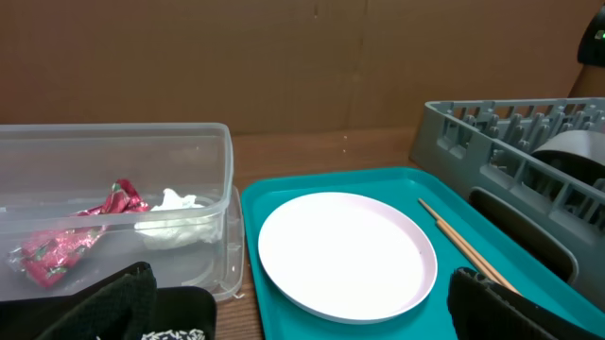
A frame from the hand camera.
Figure out the depth difference between the spot at (552, 152) and the closer spot at (216, 219)

approx. 0.143 m

Where along the depth axis is the spot at (334, 161), counting from the camera?

approx. 0.548 m

Measure the straight-line distance from the spot at (552, 152) to the spot at (371, 292).

approx. 0.295 m

Which is further off, the spot at (524, 76) or the spot at (465, 208)?

the spot at (524, 76)

Estimate the camera's range to the spot at (565, 57).

approx. 0.761 m

What distance separates the spot at (371, 292) from the camera?

approx. 0.295 m

distance from the spot at (465, 208) to the spot at (334, 161)?

approx. 0.222 m

Based on this photo, what's the distance between the spot at (524, 76) and the spot at (565, 57)?

approx. 0.120 m

